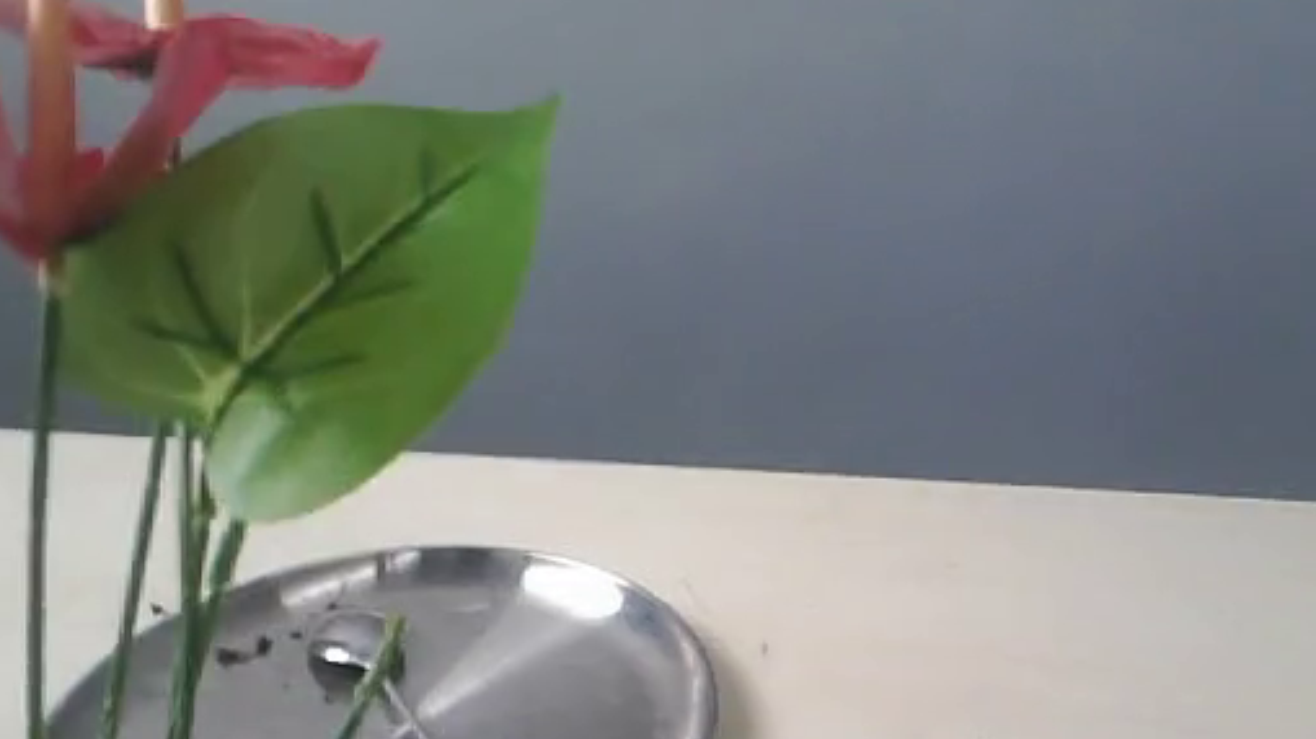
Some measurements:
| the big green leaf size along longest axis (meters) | 0.103 |
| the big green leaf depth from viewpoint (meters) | 0.237 |
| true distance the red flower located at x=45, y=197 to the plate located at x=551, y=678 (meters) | 0.346 |
